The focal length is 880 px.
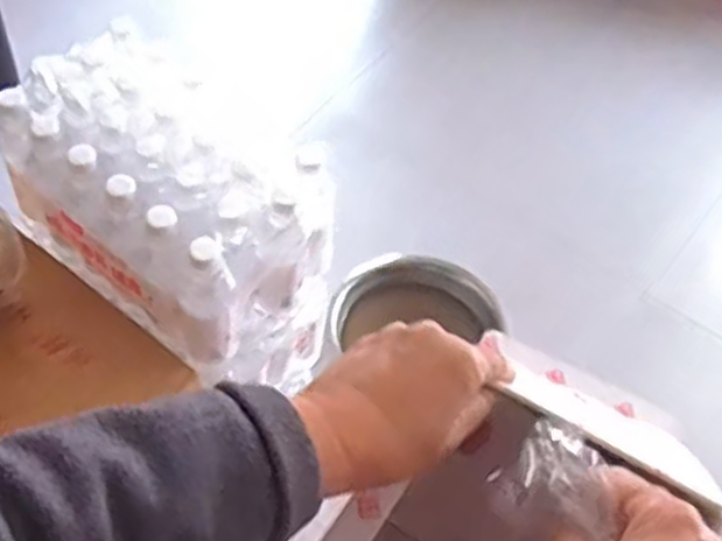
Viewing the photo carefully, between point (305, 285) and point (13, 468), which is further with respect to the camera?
point (305, 285)

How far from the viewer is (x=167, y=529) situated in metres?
0.338

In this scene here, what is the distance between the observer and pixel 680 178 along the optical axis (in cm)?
222.9

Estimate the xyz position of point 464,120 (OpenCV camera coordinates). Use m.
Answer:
(0.241, -0.355, 2.211)

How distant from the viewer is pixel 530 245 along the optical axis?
2.066m

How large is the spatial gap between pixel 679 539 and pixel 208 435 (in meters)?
0.206

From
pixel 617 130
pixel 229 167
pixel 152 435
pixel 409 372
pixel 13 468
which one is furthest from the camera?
pixel 617 130

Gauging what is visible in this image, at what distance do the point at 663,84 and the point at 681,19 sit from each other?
7.30 inches

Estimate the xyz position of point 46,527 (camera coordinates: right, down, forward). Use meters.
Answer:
(-0.117, 0.095, 0.312)

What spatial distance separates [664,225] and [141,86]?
1.422 m

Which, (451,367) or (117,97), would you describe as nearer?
(451,367)

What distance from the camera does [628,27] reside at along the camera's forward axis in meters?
2.491

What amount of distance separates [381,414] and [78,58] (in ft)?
2.707

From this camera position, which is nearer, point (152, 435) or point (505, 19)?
point (152, 435)

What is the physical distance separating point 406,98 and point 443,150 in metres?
0.170

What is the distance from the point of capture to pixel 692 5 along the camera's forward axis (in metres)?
2.522

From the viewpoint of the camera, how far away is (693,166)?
2.275m

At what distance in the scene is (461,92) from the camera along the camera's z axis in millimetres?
2264

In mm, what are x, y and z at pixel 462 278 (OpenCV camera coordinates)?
(179, 18, 1650)

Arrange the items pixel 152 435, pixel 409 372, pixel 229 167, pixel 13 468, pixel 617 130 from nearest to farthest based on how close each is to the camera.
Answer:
pixel 13 468
pixel 152 435
pixel 409 372
pixel 229 167
pixel 617 130

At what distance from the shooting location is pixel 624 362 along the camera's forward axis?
77.54 inches

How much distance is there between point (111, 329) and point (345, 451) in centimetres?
73.6

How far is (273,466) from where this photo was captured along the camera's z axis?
0.360m
